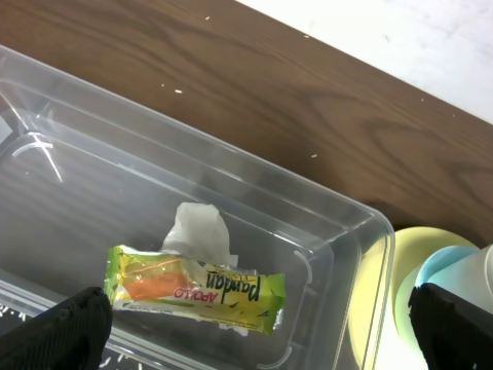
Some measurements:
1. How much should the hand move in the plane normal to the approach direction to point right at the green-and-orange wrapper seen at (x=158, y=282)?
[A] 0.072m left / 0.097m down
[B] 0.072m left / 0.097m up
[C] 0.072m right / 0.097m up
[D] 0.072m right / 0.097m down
A
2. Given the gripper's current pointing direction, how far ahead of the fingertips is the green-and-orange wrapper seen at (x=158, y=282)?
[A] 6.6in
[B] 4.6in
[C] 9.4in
B
